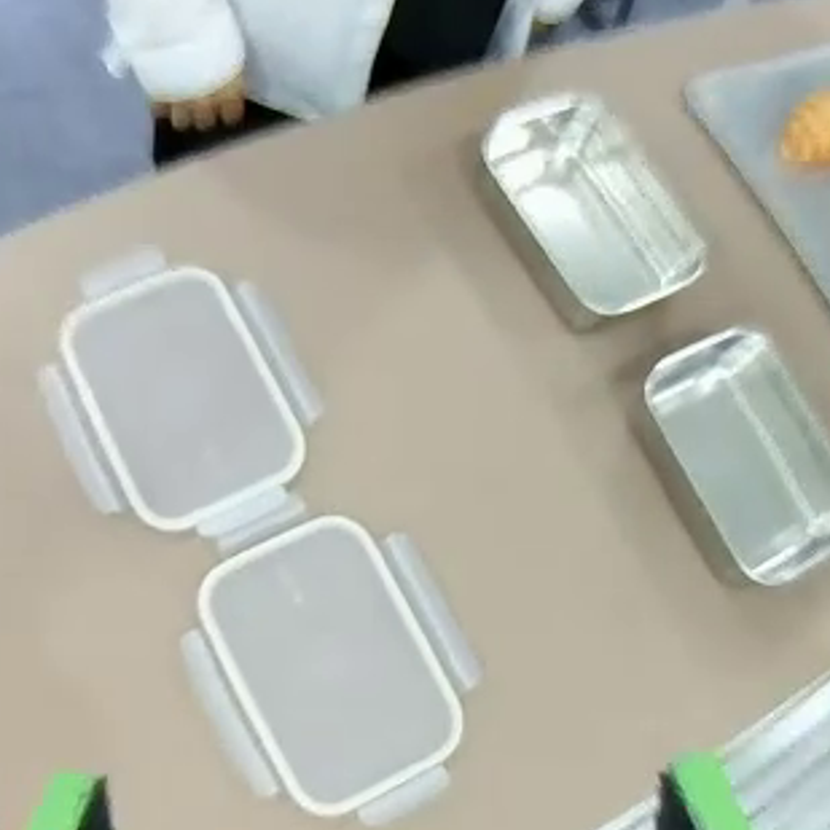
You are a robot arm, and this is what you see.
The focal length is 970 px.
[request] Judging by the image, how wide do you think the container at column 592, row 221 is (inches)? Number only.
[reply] 7.7
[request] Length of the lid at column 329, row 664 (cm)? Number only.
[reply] 18.7
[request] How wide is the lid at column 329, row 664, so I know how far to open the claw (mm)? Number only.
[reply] 133
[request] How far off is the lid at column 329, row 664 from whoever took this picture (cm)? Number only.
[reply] 65.6
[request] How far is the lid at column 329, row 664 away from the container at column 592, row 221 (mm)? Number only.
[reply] 430
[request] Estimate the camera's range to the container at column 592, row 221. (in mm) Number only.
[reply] 786
